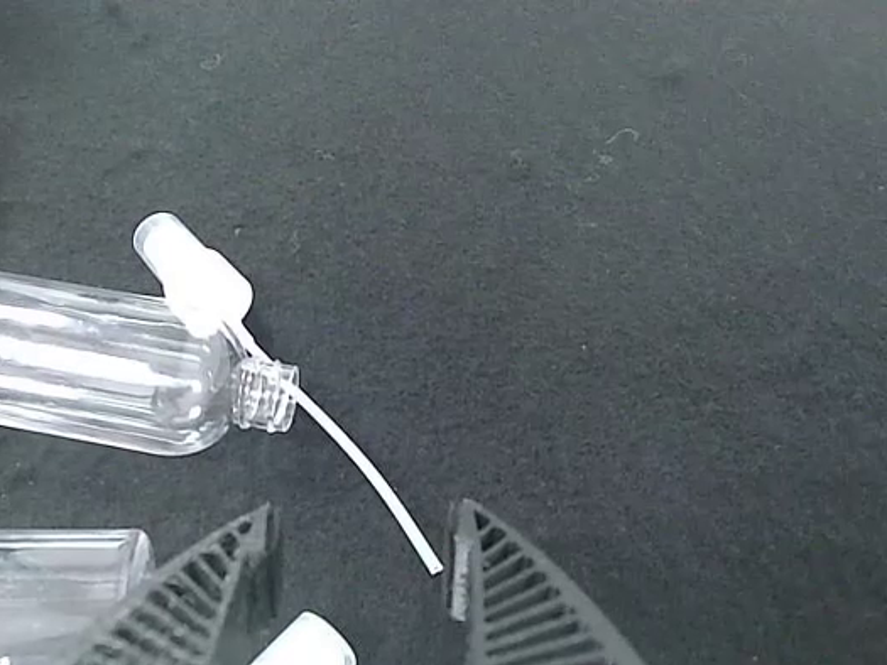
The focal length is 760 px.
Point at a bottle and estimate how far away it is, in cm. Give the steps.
Position in the image: (41, 355)
Endpoints: (65, 435), (92, 289)
Span in pixels = √((92 − 65)² + (435 − 289)²) = 148 px
True span ≈ 4.1 cm
Depth = focal length × true span / span in pixels = 760 × 4.1 / 148 = 21.1 cm
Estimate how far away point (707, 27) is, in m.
0.33
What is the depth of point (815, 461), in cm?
21.5
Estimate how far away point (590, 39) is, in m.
0.33
